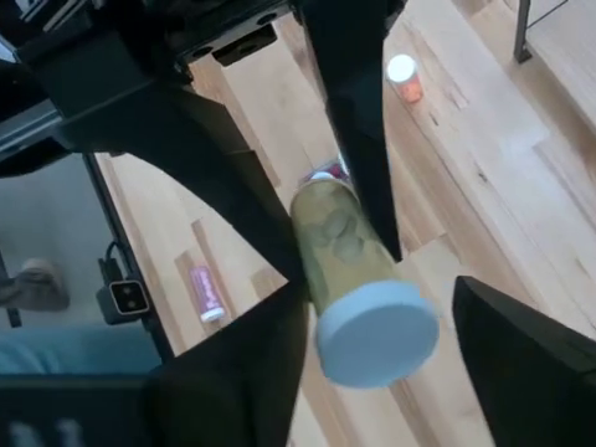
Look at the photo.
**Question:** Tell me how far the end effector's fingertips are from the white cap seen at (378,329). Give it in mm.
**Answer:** 22 mm

